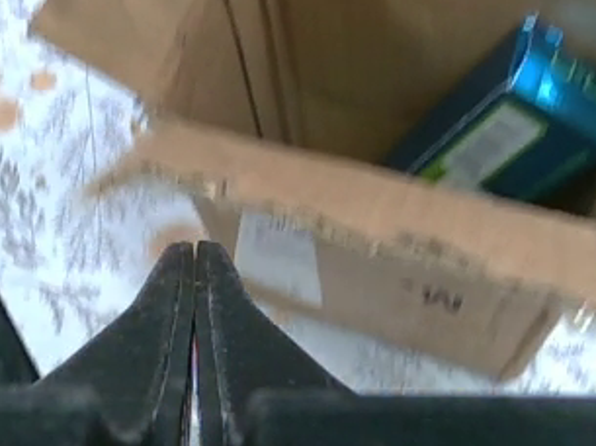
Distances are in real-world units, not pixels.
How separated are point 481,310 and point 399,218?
137mm

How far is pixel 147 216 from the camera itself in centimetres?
49.9

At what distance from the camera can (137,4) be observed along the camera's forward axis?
0.274 meters

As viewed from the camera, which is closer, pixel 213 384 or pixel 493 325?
pixel 213 384

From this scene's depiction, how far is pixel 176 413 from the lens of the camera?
7.3 centimetres

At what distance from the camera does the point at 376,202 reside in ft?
0.767

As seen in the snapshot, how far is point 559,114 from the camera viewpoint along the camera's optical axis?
0.305 m

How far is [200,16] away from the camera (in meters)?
0.291

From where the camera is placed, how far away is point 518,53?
0.308m

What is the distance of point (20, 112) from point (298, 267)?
27.5 cm

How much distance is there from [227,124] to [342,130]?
0.371ft

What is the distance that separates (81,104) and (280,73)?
0.206 metres

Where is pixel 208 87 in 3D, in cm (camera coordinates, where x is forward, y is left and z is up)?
(31.2, 3.7, 5.6)

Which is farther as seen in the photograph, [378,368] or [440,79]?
[378,368]

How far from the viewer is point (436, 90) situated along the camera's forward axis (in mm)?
381

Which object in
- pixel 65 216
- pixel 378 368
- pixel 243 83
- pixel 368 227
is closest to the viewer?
pixel 368 227

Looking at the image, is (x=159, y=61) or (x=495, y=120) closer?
(x=159, y=61)

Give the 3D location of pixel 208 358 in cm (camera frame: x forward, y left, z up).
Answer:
(9.1, 1.1, -1.6)

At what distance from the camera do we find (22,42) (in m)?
0.561

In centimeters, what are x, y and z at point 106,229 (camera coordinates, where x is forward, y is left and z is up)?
(49.9, 12.7, -0.5)

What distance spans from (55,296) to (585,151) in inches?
12.88

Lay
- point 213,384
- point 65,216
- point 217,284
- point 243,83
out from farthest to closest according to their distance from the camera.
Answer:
point 65,216, point 243,83, point 217,284, point 213,384

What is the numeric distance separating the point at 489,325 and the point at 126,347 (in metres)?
0.297
